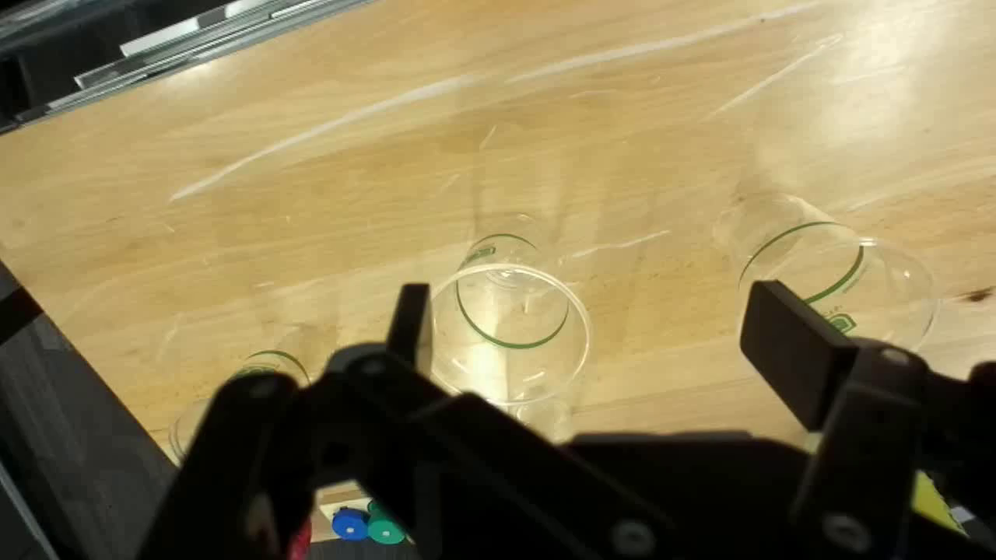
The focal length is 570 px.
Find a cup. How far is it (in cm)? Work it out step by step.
Location: (852, 274)
Edges: (723, 247), (933, 287)
Span in pixels = sqrt((933 - 723)**2 + (287 - 247)**2) = 214 px
True span ~ 14.6 cm
Distance from the camera = focal length * true span / span in pixels = 570 * 14.6 / 214 = 38.9 cm
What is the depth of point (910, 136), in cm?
34.1
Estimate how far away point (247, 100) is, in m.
0.364
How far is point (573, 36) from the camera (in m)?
0.329
